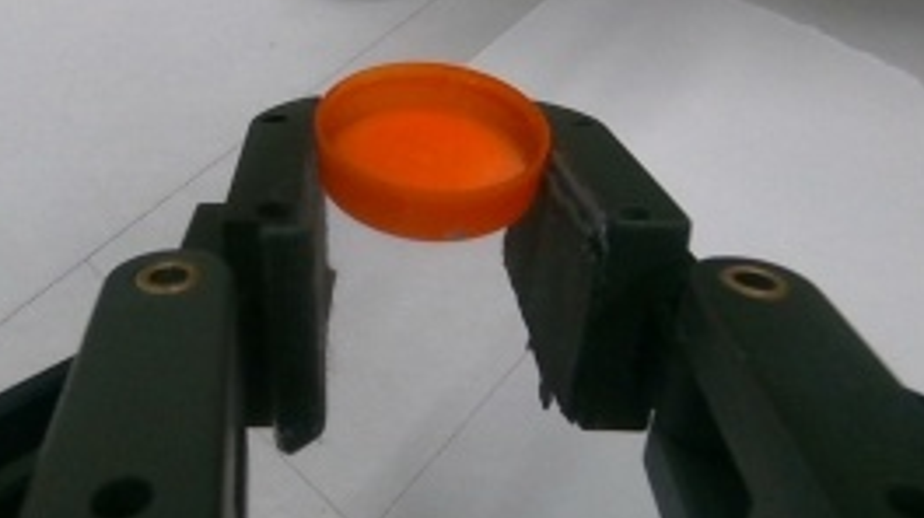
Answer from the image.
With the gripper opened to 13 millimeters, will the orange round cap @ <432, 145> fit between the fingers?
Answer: no
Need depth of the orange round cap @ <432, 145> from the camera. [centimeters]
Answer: 10.8 centimeters
